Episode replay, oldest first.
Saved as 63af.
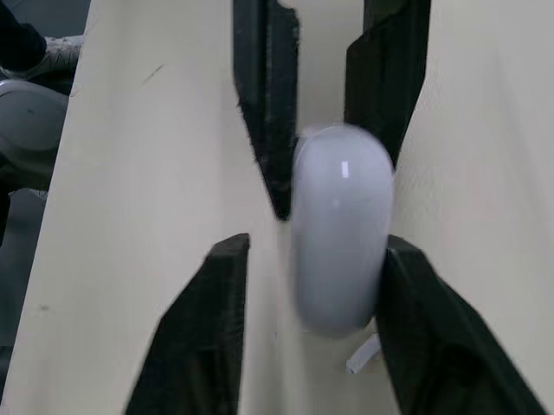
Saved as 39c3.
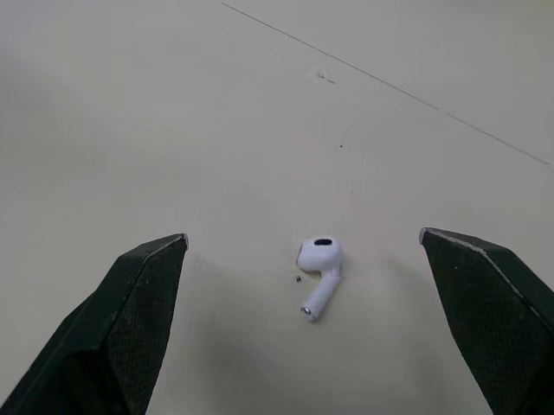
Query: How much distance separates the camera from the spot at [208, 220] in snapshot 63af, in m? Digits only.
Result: 0.171
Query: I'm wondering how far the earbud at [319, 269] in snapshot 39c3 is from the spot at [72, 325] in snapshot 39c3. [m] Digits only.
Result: 0.091
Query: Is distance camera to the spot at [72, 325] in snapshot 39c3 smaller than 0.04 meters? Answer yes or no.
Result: No.
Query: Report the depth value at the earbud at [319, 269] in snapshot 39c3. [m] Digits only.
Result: 0.133
